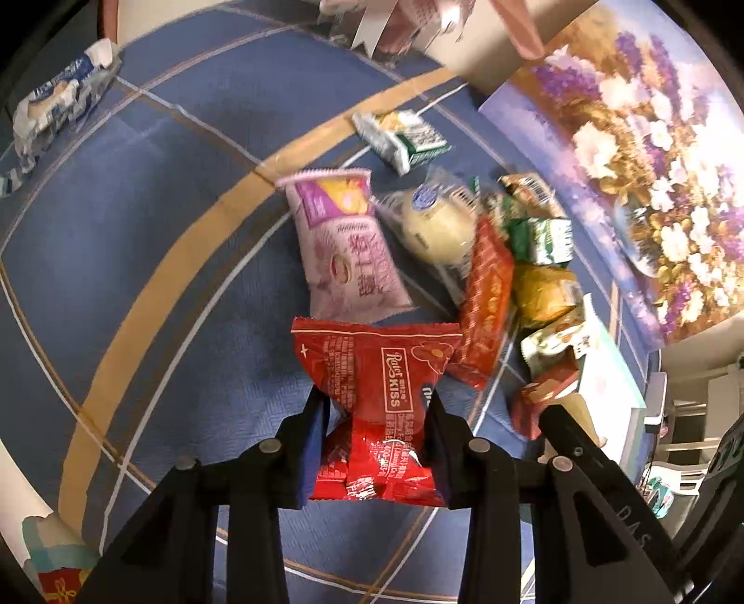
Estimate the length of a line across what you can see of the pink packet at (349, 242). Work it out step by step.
Actual span ~ 4.7 cm
Edge pixels: (301, 258), (381, 233)
Span in pixels = sqrt((381 - 301)**2 + (258 - 233)**2) = 84 px
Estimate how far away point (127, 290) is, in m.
0.13
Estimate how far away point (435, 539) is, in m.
0.17
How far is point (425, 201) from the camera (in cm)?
15.7
